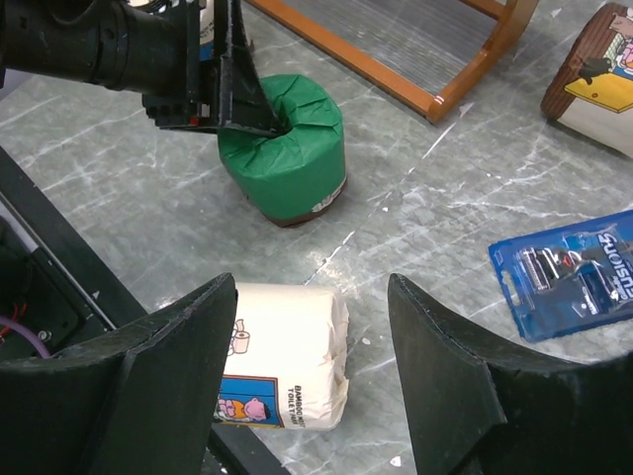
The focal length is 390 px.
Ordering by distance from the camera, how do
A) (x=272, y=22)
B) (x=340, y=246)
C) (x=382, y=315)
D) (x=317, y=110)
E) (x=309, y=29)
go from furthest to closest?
1. (x=272, y=22)
2. (x=309, y=29)
3. (x=340, y=246)
4. (x=382, y=315)
5. (x=317, y=110)

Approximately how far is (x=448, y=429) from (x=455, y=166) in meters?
0.400

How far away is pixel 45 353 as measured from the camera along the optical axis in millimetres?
396

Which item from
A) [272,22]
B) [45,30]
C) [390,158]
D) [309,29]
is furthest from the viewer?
[272,22]

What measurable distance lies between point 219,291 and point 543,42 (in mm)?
544

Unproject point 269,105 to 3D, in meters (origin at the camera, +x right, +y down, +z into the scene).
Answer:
(-0.048, -0.114, 0.341)

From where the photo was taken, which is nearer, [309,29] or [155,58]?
[155,58]

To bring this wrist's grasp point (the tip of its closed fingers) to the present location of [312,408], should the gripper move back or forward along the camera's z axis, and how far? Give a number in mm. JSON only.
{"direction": "forward", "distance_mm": 128}

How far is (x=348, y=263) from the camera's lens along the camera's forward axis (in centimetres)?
41.0

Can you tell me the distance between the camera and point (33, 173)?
49.3 centimetres

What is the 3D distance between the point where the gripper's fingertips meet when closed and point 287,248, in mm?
276

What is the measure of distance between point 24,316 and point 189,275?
0.601 feet

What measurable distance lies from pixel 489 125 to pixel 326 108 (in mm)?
220

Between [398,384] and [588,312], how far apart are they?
7.68 inches

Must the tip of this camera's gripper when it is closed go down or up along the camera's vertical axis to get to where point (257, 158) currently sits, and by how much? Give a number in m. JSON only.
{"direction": "up", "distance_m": 0.084}

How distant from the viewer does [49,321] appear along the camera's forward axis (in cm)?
41.1

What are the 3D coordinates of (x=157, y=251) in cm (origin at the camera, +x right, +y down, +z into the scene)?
(-18.7, 1.9, 43.7)

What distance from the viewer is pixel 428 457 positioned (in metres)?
0.090

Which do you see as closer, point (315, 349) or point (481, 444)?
point (481, 444)

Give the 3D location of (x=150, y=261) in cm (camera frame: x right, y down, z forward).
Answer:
(-19.4, 3.0, 43.4)

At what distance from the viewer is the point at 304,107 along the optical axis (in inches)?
13.48

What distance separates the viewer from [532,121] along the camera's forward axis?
448mm

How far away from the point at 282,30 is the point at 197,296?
515 millimetres

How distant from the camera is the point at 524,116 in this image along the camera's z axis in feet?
1.481

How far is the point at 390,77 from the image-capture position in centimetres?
45.8

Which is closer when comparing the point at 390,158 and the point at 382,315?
the point at 382,315

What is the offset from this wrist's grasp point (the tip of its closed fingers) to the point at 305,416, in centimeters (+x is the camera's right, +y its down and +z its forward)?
(-0.8, 11.2, 13.1)
